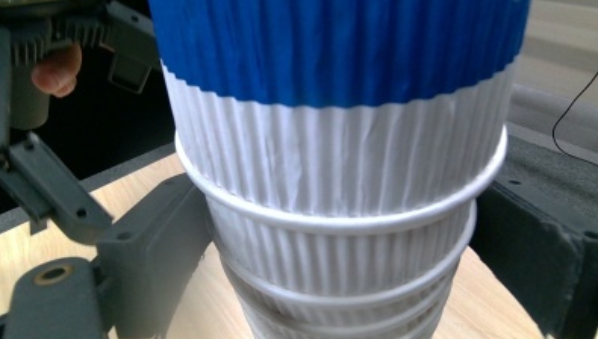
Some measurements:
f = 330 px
Of the point at (529,76) and the point at (565,247), which has the smaller depth?
Answer: The point at (565,247).
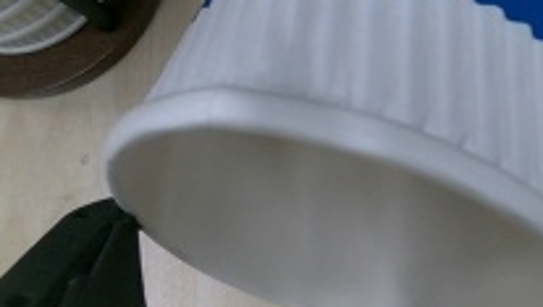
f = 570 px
Of the point at (292,268) and the point at (462,87), which has the smaller depth?
Answer: The point at (462,87).
